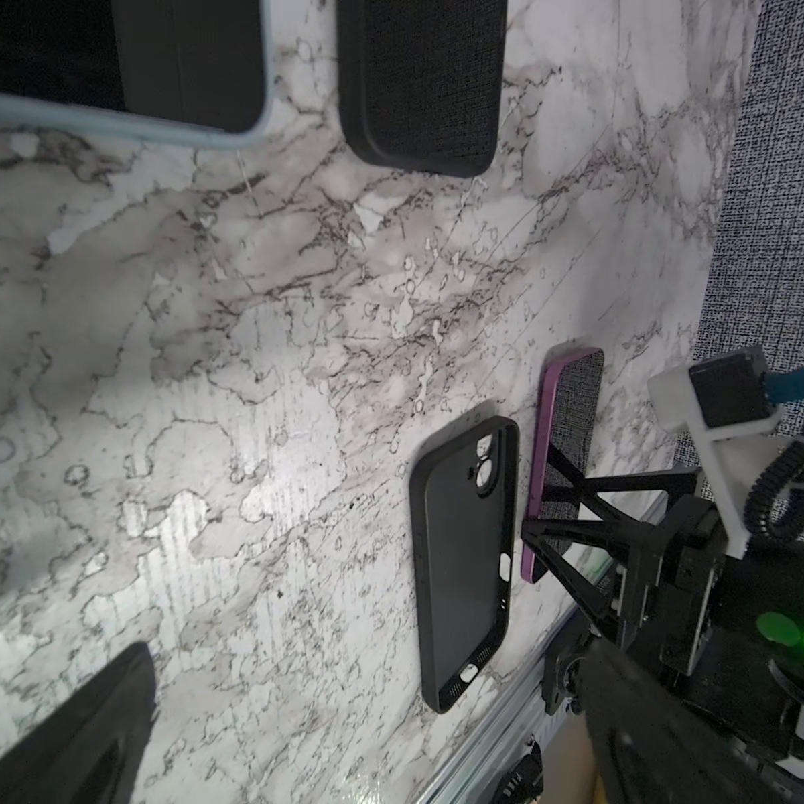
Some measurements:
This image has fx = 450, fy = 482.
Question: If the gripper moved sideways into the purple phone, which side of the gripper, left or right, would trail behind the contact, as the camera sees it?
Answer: Left.

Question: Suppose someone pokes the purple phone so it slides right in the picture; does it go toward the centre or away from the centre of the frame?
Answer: Away from the centre.

